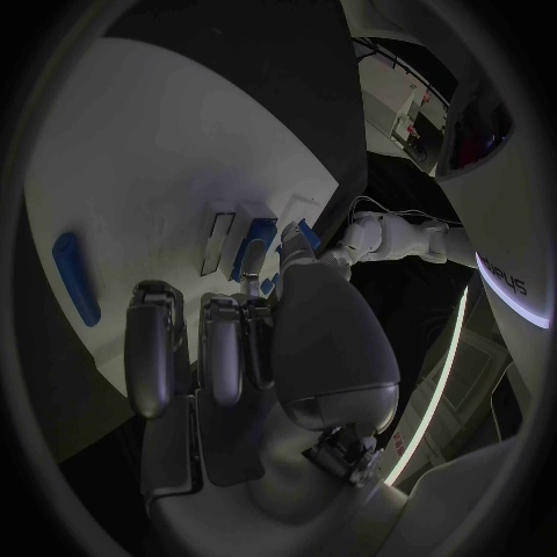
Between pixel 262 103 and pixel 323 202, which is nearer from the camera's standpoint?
pixel 262 103

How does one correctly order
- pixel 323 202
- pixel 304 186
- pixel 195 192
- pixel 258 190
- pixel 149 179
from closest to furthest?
pixel 149 179, pixel 195 192, pixel 258 190, pixel 304 186, pixel 323 202

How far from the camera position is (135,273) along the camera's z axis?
0.09 metres

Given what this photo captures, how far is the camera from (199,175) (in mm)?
85

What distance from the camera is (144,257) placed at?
0.09 m

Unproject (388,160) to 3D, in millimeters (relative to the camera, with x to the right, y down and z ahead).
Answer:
(942, -784, 952)

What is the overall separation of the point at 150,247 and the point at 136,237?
0.045ft

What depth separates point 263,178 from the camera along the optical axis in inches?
5.20

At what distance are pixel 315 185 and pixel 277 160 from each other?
10.7cm

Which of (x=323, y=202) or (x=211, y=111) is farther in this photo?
(x=323, y=202)

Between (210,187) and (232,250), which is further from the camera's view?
(232,250)

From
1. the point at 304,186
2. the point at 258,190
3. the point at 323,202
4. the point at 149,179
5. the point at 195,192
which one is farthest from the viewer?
the point at 323,202

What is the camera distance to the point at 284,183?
16.1 centimetres

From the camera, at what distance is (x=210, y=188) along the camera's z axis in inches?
3.88

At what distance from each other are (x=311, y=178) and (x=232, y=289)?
0.17 m

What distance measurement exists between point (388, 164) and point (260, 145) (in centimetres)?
142.7

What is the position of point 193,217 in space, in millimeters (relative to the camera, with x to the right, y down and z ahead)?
(-60, -36, 102)

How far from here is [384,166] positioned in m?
0.95

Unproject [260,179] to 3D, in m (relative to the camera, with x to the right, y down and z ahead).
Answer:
(-0.013, -0.072, 0.130)

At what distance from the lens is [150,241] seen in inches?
3.29

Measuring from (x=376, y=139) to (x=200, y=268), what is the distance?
1578mm

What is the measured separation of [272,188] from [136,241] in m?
0.13

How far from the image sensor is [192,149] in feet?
0.23
